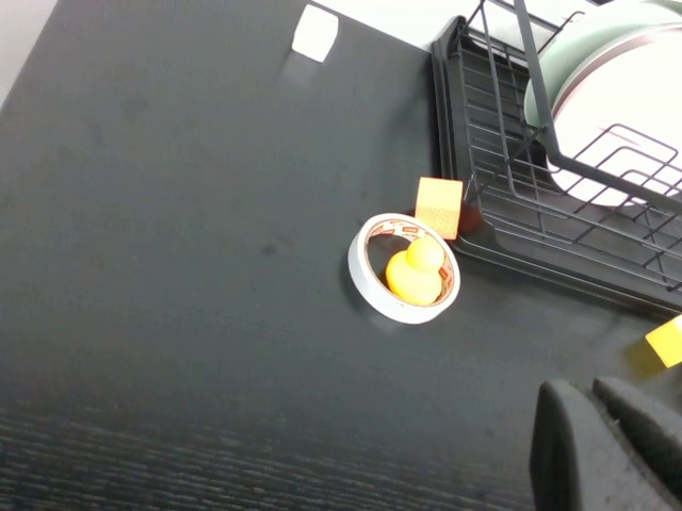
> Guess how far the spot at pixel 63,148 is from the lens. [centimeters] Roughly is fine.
47
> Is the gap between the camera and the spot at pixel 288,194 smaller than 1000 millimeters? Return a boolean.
True
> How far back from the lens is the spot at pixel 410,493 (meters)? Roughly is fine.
0.43
